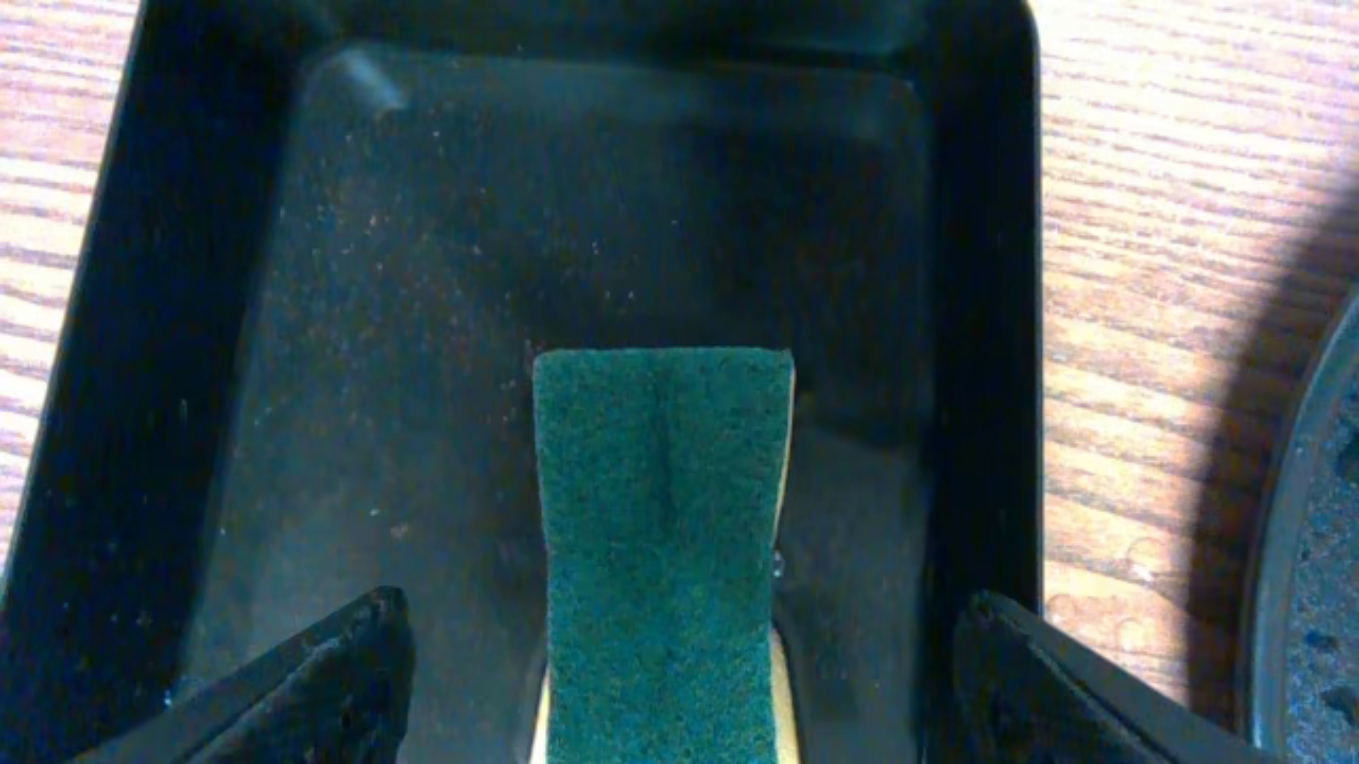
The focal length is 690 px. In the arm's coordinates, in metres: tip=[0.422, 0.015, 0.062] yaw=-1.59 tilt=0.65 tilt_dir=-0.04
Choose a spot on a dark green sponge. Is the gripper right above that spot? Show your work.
Dark green sponge: pixel (663, 421)
Where the gripper would land: (677, 594)
Error right in the picture ≈ -0.003 m
Error up in the picture ≈ 0.035 m
Picture right, in the arm's axes = (cos(yaw), sin(yaw)) = (cos(-1.59), sin(-1.59)) = (-0.019, -1.000)
Picture up, in the arm's axes = (-sin(yaw), cos(yaw)) = (1.000, -0.019)
Move = error right × picture right + error up × picture up = -0.003 × (-0.019, -1.000) + 0.035 × (1.000, -0.019) = (0.035, 0.002) m
New position = tip + move = (0.422, 0.015) + (0.035, 0.002) = (0.457, 0.017) m
Length of the move = √(0.035² + 0.002²) = 0.035 m
Lined up (within 0.02 m)? 0.035 ≥ 0.02, so no
